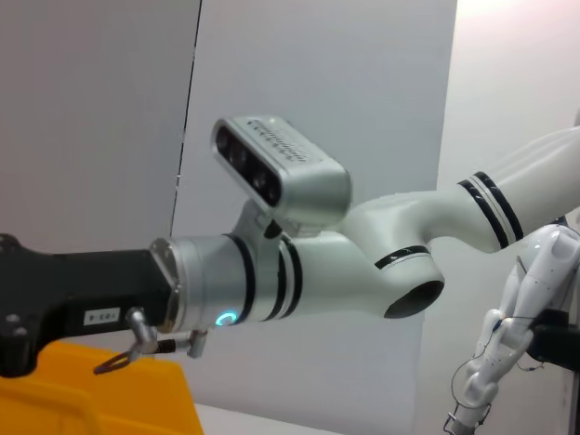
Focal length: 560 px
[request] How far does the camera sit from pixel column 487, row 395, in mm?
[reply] 1766 mm
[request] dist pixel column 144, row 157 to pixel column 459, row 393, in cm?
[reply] 148.5 cm
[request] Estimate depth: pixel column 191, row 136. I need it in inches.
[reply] 35.0 in
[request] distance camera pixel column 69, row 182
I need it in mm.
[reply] 642 mm
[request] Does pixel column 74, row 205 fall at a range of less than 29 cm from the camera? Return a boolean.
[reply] False
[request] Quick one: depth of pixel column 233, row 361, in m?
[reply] 0.844 m
